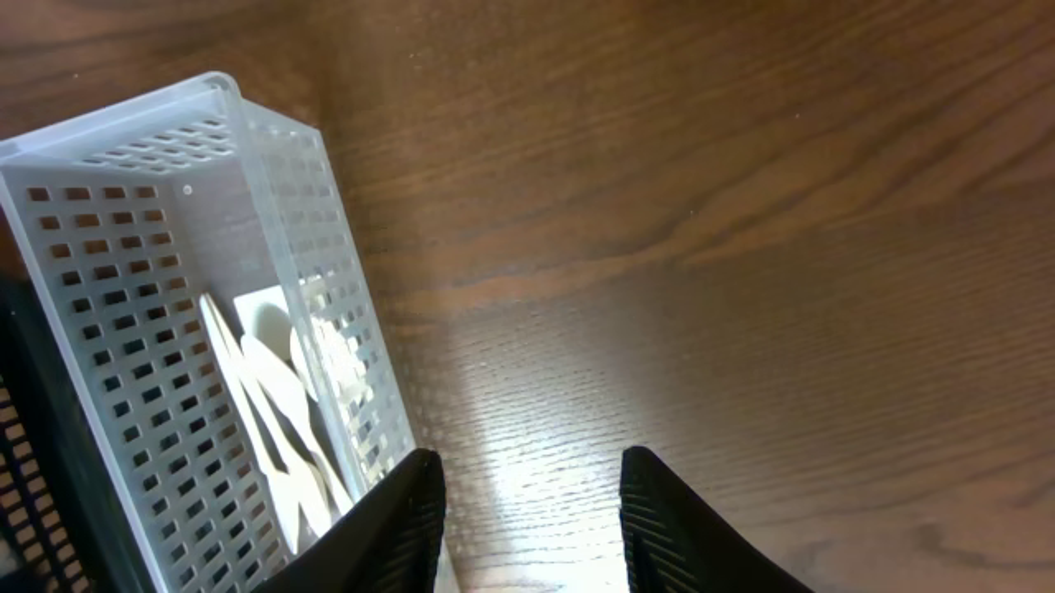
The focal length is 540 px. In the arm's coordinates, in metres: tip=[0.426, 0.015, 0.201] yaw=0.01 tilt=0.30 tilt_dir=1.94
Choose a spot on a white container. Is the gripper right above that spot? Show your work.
White container: at (147, 280)
Going straight down, the gripper lands at: (564, 300)
Offset right in the image ~ -0.227 m
Offset up in the image ~ 0.011 m
Image right, in the arm's axes = (cos(yaw), sin(yaw)) = (cos(0.01), sin(0.01)) = (1.000, 0.010)
Image up, in the arm's axes = (-sin(yaw), cos(yaw)) = (-0.010, 1.000)
Move = offset right * image right + offset up * image up = -0.227 * (1.000, 0.010) + 0.011 * (-0.010, 1.000) = (-0.227, 0.009) m
New position = tip + move = (0.426, 0.015) + (-0.227, 0.009) = (0.199, 0.024) m
Length of the move = sqrt((-0.227)**2 + 0.009**2) = 0.227 m
Lined up (within 0.02 m)? 0.227 >= 0.02, so no
